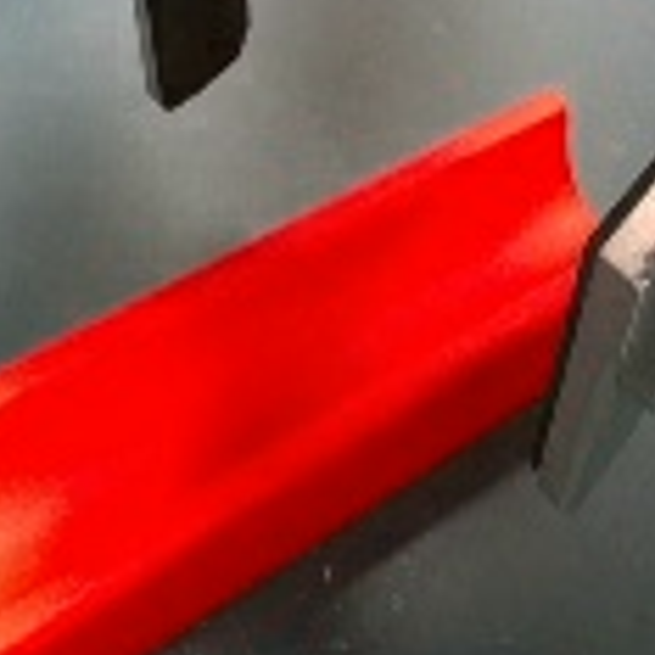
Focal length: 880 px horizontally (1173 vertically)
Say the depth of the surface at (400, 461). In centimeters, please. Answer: about 15.8 cm
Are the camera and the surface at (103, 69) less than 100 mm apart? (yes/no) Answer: no
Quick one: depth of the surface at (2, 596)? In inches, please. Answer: about 5.5 in
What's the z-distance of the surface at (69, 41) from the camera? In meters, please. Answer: about 0.222 m
